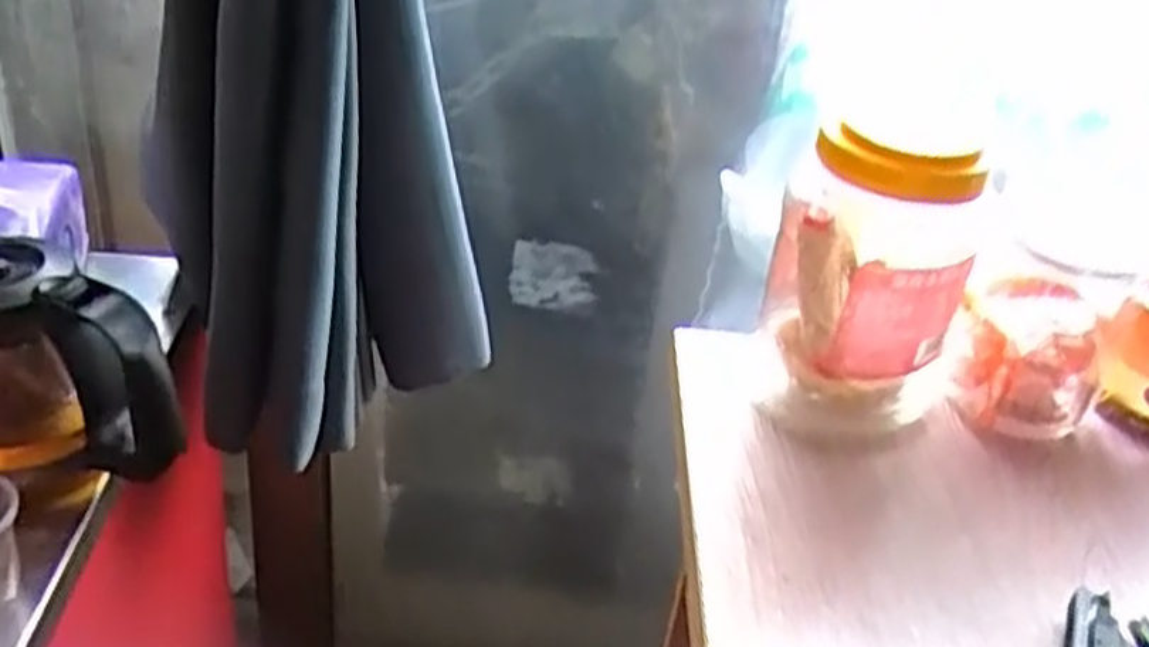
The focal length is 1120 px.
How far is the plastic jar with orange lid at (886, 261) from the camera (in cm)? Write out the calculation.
Edge pixels: (894, 148), (836, 437)
True size ≈ 15.4 cm
Apparent size = √((894 - 836)² + (437 - 148)²) = 295 px
Depth = focal length · true size / apparent size = 1120 · 15.4 / 295 = 58.5 cm
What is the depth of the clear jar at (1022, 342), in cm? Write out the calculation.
Edge pixels: (1022, 248), (1022, 439)
True size ≈ 10.7 cm
Apparent size = 439 - 248 = 191 px
Depth = focal length · true size / apparent size = 1120 · 10.7 / 191 = 62.7 cm
